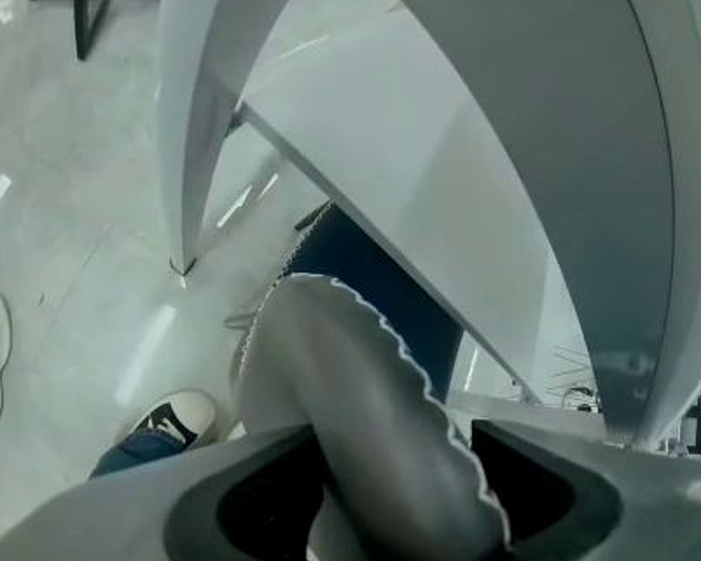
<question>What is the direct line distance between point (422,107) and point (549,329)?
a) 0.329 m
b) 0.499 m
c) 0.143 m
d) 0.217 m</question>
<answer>b</answer>
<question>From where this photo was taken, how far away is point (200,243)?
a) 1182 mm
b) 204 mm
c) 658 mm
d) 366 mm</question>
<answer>c</answer>
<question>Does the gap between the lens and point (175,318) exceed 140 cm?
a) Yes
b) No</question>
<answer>b</answer>
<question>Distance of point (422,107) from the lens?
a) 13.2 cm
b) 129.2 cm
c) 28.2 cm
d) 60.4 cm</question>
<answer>c</answer>
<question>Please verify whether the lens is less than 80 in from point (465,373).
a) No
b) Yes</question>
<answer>b</answer>
